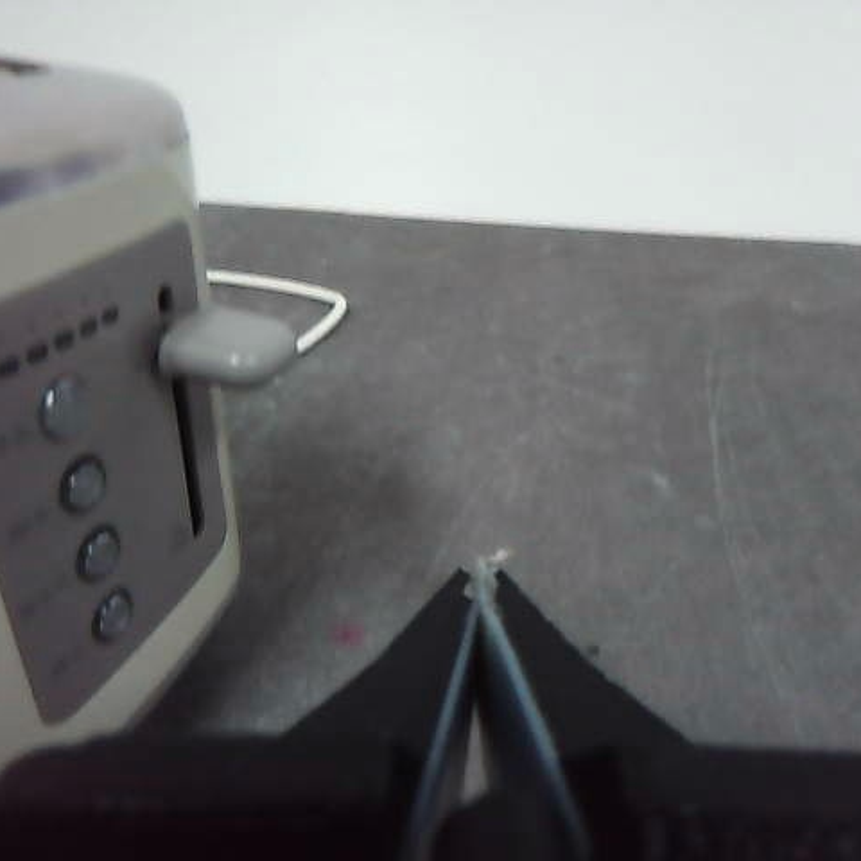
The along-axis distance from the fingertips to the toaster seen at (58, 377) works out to 5.1 cm.
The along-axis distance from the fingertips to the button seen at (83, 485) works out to 5.6 cm.
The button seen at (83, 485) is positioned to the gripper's left.
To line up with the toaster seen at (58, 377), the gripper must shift left.
